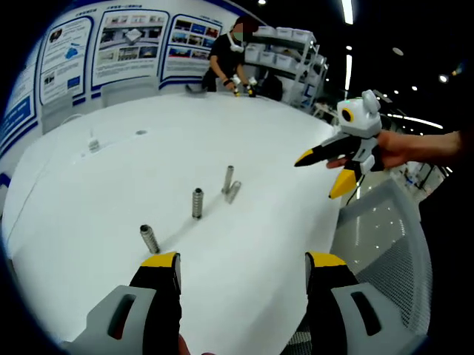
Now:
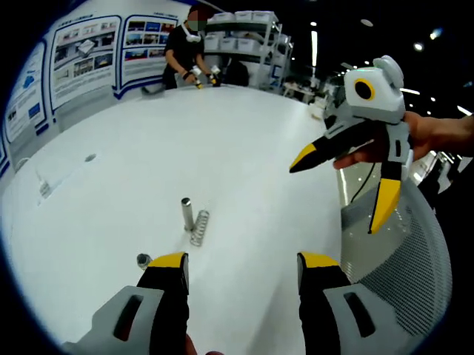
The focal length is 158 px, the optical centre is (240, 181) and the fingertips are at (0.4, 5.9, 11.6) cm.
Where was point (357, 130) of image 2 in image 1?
[344, 142]
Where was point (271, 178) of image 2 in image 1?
[283, 181]
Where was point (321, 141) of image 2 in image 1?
[318, 148]
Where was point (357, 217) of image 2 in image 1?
[351, 217]
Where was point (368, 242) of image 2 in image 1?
[361, 242]
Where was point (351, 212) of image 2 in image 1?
[347, 213]
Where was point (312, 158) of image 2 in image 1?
[310, 159]
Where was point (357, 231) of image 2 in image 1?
[349, 228]
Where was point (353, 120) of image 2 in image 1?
[342, 135]
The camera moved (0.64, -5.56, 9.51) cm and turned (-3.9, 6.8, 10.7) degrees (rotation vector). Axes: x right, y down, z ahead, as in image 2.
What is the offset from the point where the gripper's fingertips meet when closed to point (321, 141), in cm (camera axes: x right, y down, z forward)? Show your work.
Match in image 1: (318, 148)
Lens distortion: too large to triangulate
Depth ≈ 18.5 cm
Right of the camera ≈ 10.8 cm
Down from the camera ≈ -5.3 cm
From the fingertips = (right, down, depth) - fingertips = (10.8, -5.3, 18.5) - (0.4, 5.9, 11.6) = (10.4, -11.2, 6.9) cm
Between the fingers? no
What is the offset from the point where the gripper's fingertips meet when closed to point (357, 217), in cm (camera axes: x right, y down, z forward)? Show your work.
Match in image 1: (351, 217)
Lens distortion: too large to triangulate
Depth ≈ 24.4 cm
Right of the camera ≈ 23.3 cm
Down from the camera ≈ 7.3 cm
From the fingertips = (right, down, depth) - fingertips = (23.3, 7.3, 24.4) - (0.4, 5.9, 11.6) = (22.9, 1.4, 12.8) cm
Between the fingers? no
